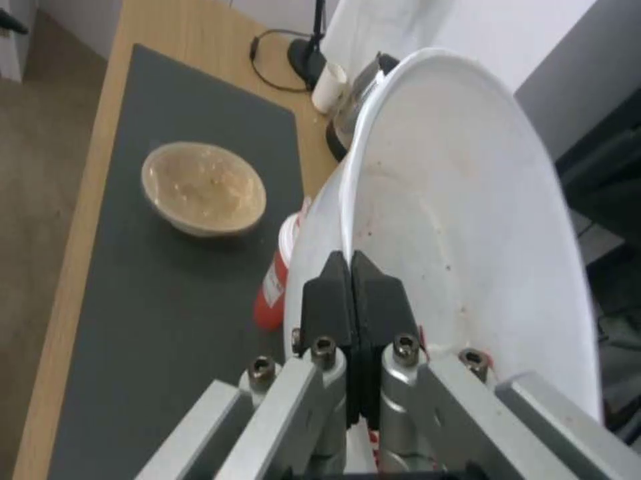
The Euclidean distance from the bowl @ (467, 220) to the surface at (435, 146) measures 56 millimetres.
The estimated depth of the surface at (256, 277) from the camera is 629 millimetres.
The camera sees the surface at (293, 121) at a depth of 877 millimetres.
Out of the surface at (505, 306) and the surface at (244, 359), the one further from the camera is the surface at (244, 359).
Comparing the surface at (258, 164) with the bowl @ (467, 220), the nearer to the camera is the bowl @ (467, 220).
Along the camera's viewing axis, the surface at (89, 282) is 481 millimetres out.
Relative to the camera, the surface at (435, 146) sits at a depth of 229 millimetres.
